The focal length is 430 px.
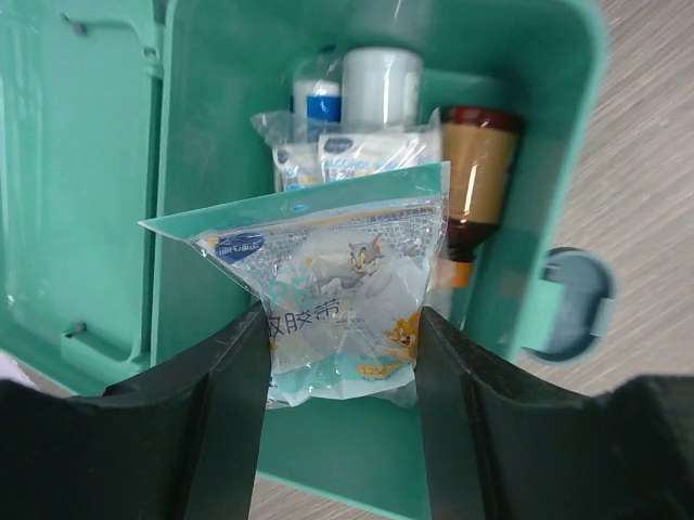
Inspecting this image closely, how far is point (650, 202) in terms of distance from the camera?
0.815ft

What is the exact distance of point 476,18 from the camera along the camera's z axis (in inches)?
6.56

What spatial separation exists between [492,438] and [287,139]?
196 mm

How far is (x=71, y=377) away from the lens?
245 millimetres

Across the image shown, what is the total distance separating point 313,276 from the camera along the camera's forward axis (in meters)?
0.13

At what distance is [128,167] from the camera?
22.8cm

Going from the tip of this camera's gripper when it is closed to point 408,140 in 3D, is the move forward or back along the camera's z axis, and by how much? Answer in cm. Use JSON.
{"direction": "forward", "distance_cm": 6.7}

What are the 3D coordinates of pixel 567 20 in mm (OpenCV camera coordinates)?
(73, -80, 139)

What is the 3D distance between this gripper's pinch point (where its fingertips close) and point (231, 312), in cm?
14.0

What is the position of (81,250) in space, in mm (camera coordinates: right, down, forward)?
(-159, -7, 253)

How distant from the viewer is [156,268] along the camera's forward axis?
187 millimetres

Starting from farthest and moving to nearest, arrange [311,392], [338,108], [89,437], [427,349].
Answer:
[338,108] > [311,392] > [427,349] > [89,437]

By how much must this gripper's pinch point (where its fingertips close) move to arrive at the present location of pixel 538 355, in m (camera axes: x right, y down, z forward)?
(0.081, 0.022, 0.025)

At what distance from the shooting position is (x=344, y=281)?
13.2cm

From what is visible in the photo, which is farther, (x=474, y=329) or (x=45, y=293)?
(x=45, y=293)

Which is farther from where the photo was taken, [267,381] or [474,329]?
[474,329]

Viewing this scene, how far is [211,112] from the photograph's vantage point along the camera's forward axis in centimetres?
19.9

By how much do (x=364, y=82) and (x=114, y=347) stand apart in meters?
0.21

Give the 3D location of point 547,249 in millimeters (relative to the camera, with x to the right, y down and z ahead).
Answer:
(70, -4, 149)

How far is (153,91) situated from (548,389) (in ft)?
0.57

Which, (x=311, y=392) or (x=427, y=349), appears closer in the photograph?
(x=427, y=349)

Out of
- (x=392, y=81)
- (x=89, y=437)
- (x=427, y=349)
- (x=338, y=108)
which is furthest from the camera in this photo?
(x=338, y=108)

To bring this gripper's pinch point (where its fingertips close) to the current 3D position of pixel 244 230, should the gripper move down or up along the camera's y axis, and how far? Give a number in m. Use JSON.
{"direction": "up", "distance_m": 0.026}

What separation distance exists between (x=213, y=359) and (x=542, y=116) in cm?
17.7

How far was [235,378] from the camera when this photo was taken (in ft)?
0.32

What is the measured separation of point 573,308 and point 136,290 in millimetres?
190

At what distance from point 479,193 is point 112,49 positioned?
0.666 ft
